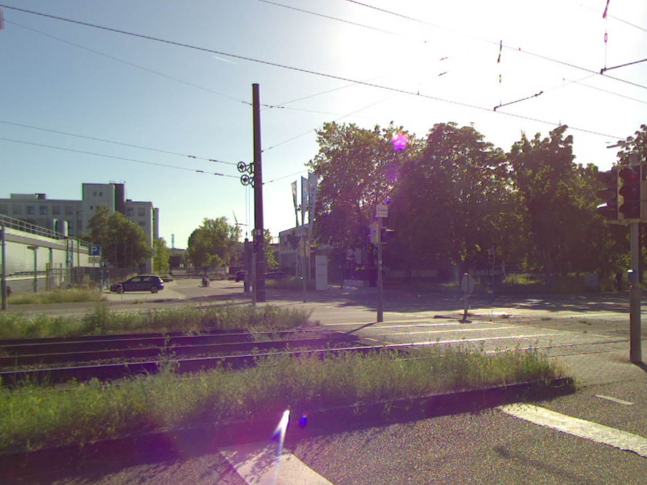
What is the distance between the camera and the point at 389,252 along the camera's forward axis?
5096cm

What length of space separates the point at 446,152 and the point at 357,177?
14.3 metres

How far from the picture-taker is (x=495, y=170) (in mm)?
38946

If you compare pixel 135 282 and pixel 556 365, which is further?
pixel 135 282

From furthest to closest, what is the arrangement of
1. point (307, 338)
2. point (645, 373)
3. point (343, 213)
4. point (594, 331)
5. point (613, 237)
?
point (343, 213) → point (613, 237) → point (594, 331) → point (307, 338) → point (645, 373)

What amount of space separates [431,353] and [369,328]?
493 cm

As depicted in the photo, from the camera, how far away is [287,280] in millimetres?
47113

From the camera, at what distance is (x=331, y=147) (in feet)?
187

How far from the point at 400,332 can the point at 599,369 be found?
15.7ft

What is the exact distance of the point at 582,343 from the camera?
10046mm

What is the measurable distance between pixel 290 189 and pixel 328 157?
856 cm

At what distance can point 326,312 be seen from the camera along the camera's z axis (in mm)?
18762

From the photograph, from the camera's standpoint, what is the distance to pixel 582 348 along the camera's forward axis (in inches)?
369

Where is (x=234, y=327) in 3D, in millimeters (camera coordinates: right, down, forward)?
(-2044, 1881, 12682)

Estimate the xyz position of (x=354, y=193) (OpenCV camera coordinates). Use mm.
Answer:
(3166, -4813, 54913)

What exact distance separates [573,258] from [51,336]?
45.8 m

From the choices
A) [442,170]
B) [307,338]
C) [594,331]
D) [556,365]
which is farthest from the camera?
[442,170]

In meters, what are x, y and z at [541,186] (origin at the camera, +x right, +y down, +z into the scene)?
(15.19, -3.79, 36.97)

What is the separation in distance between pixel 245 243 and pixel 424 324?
16961mm

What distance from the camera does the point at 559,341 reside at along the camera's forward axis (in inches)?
400

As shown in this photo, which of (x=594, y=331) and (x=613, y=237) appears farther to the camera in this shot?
(x=613, y=237)

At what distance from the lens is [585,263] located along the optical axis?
47.3m

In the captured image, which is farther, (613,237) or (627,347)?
(613,237)
